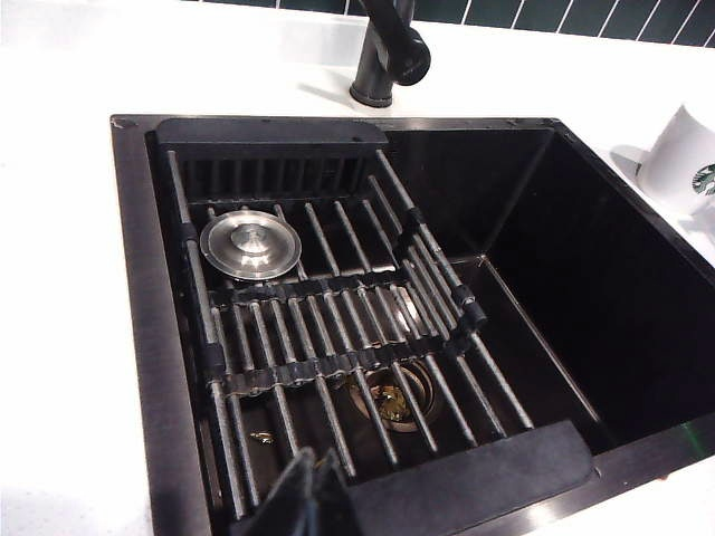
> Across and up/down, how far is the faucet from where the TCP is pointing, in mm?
31 millimeters to the right, 25 millimeters up
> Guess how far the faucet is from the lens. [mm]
459 millimeters
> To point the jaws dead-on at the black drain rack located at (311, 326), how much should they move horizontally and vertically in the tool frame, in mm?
41 millimeters to the left, 169 millimeters down
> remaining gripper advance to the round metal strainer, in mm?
327 millimeters
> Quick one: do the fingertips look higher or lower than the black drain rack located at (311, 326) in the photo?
lower
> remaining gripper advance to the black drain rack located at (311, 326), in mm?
284 millimeters
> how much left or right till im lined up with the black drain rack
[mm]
41 millimeters to the left
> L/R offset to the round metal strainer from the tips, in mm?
95 millimeters to the left
